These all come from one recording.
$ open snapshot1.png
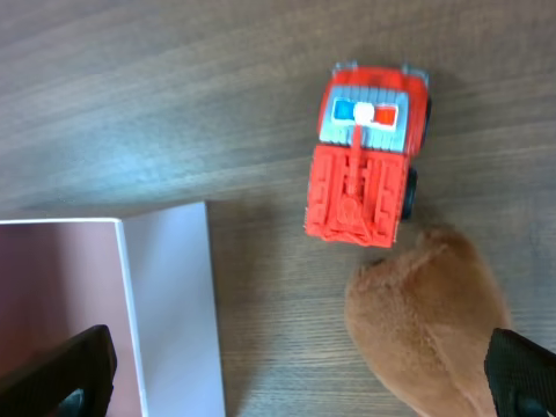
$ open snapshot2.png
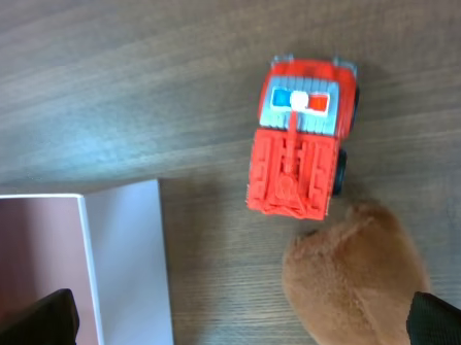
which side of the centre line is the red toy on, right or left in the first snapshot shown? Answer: right
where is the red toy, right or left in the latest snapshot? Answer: right
